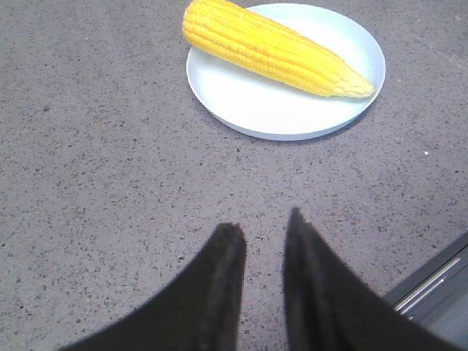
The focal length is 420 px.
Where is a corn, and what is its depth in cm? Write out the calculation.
Pixel: (232, 32)
Edges: (185, 13), (372, 92)
Size in the image = sqrt((372 - 185)^2 + (92 - 13)^2) = 203 px
Physical size: about 17.9 cm
Distance from the camera = focal length * physical size / size in the image = 420 * 17.9 / 203 = 37.0 cm
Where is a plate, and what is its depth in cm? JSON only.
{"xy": [254, 105], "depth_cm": 38.0}
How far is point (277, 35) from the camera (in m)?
0.36
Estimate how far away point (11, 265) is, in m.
0.30
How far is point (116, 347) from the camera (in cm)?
6.1
